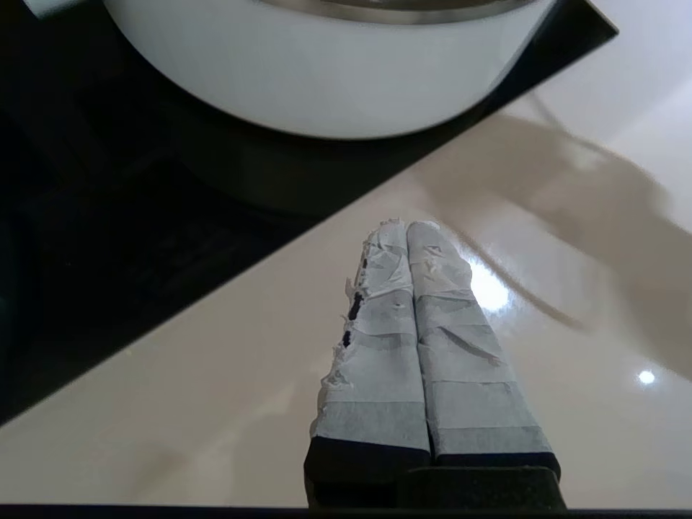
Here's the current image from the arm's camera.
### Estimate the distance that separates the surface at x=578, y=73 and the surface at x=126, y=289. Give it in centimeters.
Around 36.9 cm.

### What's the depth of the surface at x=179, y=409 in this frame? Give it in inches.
I'd estimate 9.7 in.

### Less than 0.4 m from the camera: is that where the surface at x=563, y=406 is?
yes

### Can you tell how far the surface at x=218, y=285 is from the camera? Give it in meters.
0.270 m or so.

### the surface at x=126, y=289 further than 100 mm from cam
yes

